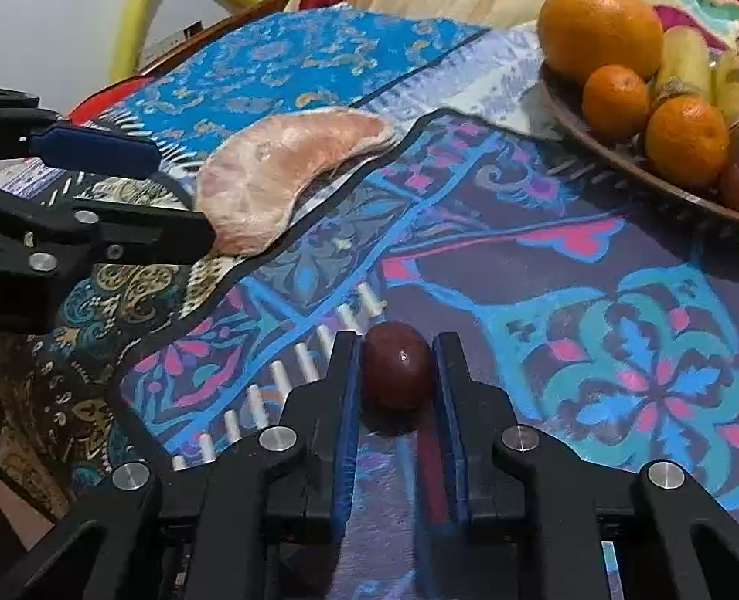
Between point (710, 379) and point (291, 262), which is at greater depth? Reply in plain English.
Comparing how far point (710, 379) and point (291, 262) are from the camera, the farther is point (291, 262).

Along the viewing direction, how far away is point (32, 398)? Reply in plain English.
Looking through the camera, point (32, 398) is about 14.2 centimetres away.

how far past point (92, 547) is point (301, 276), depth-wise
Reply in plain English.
Behind point (92, 547), at a greater camera distance, sits point (301, 276), by 10.7 centimetres.

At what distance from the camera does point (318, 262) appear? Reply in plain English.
Point (318, 262) appears at a camera distance of 17.0 centimetres.

